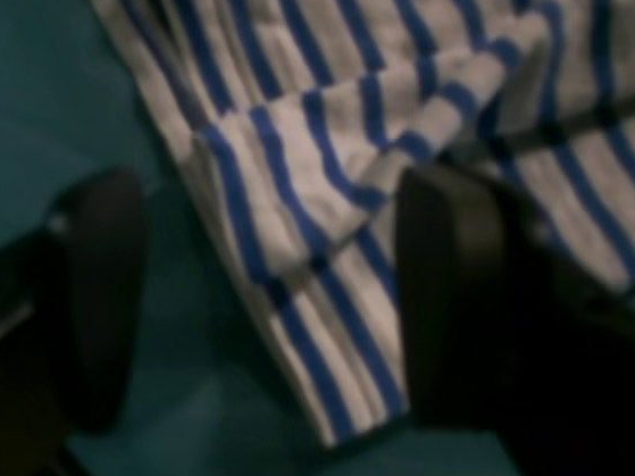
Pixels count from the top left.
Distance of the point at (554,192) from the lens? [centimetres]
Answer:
20.4 cm.
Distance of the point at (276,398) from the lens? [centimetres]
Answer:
19.5 cm.
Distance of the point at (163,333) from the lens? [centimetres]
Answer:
19.4 cm.
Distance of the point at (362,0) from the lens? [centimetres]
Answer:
20.2 cm.
